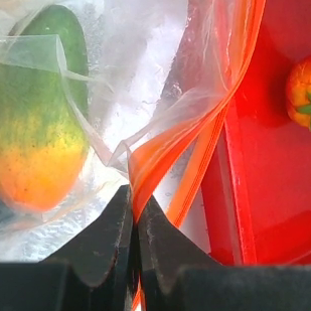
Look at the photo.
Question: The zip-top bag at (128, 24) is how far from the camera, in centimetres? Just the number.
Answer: 31.7

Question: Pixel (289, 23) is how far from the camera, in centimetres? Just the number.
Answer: 37.4

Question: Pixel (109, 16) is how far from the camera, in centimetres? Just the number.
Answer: 30.7

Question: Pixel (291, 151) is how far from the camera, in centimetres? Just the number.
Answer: 40.4

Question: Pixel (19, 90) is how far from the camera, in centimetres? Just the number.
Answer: 22.7

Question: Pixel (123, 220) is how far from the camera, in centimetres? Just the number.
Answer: 10.6

